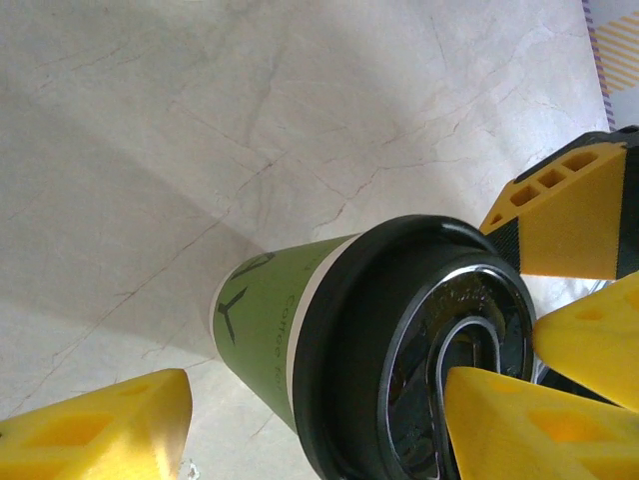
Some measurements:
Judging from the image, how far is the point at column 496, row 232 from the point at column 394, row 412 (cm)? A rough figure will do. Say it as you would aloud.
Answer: nine centimetres
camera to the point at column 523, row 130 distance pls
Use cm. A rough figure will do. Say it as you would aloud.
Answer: thirty-seven centimetres
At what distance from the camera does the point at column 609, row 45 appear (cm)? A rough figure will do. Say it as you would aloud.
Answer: fifty-one centimetres
